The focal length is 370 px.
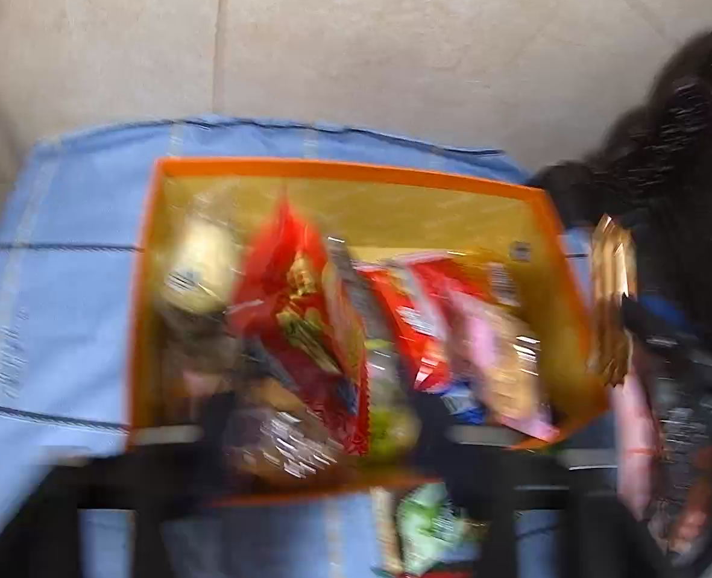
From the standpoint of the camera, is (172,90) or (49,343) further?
(172,90)

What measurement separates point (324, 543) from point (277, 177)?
29.2 centimetres

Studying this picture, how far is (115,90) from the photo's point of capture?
28.9 centimetres

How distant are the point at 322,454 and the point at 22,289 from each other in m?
0.32

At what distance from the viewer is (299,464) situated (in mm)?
178

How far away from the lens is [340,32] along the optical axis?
0.28m

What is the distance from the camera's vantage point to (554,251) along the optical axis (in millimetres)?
308

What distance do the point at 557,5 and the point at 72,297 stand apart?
0.55m

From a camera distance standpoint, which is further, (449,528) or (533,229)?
(533,229)

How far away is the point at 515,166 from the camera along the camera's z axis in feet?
1.52

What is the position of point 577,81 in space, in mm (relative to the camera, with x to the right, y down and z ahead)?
(272, -240, 334)

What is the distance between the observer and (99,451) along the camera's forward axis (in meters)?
0.22

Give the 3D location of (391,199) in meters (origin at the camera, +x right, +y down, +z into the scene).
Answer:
(0.031, -0.076, 0.311)

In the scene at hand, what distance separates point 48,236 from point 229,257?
0.755ft

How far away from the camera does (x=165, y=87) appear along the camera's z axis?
0.30 metres

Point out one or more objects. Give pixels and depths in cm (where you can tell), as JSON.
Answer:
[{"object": "orange box", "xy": [346, 169], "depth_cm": 26.9}, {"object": "red bag", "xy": [298, 311]}]

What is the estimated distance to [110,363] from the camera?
10.08 inches

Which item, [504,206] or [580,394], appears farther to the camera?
[504,206]
